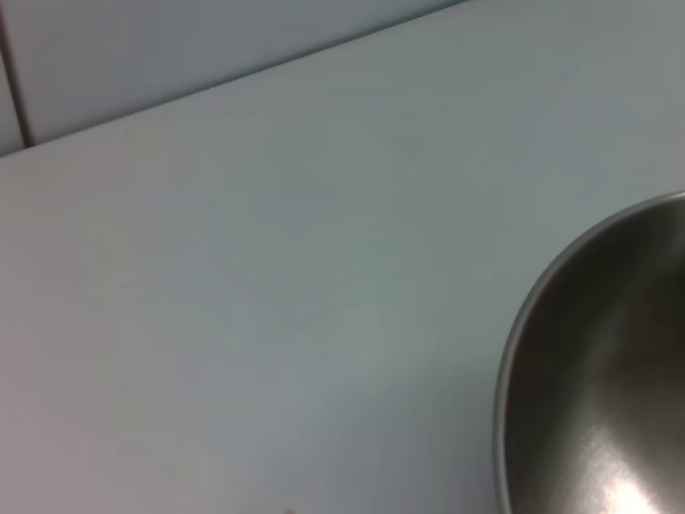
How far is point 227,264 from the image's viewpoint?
0.327 meters

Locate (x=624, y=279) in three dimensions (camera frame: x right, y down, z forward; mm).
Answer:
(93, 8, 263)

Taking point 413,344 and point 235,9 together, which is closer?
point 413,344

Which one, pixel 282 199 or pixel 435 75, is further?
pixel 435 75

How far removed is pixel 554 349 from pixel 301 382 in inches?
3.68

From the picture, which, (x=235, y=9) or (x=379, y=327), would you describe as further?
(x=235, y=9)

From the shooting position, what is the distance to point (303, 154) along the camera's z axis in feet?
1.228

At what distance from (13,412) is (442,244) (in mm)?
180

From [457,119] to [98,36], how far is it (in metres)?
0.174

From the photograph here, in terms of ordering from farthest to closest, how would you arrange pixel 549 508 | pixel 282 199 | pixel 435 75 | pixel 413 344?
pixel 435 75 → pixel 282 199 → pixel 413 344 → pixel 549 508

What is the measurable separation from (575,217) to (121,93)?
0.216 meters

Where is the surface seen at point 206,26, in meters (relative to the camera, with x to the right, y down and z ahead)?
(-0.063, -0.107, 0.372)

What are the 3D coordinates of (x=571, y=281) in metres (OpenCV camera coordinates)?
(0.071, 0.008, 0.248)

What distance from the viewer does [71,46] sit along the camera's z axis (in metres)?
0.335

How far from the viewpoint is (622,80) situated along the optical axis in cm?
44.0

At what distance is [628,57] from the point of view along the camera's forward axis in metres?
0.454

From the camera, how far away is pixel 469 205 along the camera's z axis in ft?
1.194

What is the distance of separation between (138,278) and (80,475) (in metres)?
0.082

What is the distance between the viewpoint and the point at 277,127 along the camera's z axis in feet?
1.259

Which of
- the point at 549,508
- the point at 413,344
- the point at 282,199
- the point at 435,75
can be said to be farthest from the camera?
the point at 435,75

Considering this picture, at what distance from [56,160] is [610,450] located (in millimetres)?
256

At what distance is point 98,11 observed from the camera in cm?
33.2

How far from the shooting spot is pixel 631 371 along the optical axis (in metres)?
0.277
